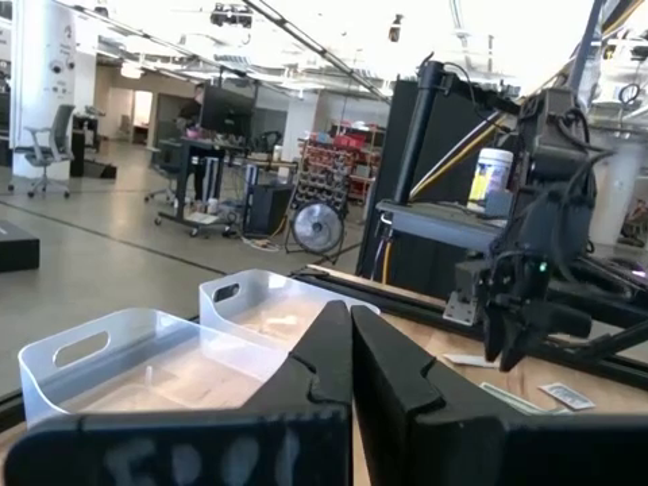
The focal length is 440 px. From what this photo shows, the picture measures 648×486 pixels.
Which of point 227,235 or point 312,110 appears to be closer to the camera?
point 227,235

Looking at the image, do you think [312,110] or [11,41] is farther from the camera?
[312,110]

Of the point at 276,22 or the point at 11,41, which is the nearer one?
the point at 11,41

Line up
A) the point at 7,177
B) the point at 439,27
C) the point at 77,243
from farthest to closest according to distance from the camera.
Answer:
the point at 439,27, the point at 7,177, the point at 77,243

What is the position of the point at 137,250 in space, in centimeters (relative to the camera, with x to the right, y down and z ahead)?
(-127.3, 5.1, 293.9)

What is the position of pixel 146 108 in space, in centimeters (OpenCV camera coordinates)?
(-201.9, -152.6, 491.3)

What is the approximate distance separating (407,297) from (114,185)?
179.77 inches

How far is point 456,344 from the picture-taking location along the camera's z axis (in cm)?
62.1

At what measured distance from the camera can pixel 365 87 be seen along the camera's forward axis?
15.483 feet

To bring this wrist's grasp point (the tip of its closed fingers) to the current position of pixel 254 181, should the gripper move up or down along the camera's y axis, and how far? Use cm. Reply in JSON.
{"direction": "up", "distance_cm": 53.1}

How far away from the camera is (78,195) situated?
4067 mm

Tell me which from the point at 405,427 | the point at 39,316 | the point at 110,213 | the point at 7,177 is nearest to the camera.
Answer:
the point at 405,427

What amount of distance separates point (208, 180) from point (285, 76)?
173.7 cm

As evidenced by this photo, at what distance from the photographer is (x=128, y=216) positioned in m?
3.650

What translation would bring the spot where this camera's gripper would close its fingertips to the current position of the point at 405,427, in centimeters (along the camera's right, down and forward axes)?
(0.4, 0.7, -4.7)

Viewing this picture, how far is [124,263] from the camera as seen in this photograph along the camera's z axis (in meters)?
2.691

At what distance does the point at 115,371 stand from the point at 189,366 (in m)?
0.065

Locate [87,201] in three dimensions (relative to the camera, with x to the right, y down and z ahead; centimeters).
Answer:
(-213.0, -37.0, 386.3)

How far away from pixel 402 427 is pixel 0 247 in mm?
2966

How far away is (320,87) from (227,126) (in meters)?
1.517

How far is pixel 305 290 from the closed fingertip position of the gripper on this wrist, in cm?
50.3

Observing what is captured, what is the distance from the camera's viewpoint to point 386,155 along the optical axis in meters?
1.671

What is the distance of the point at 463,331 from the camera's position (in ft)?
2.137

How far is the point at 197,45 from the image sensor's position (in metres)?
4.690

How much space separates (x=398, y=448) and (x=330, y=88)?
5013mm

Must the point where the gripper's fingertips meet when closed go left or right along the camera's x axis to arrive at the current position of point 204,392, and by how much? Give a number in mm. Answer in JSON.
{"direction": "left", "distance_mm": 117}

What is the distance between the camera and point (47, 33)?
11.968 feet
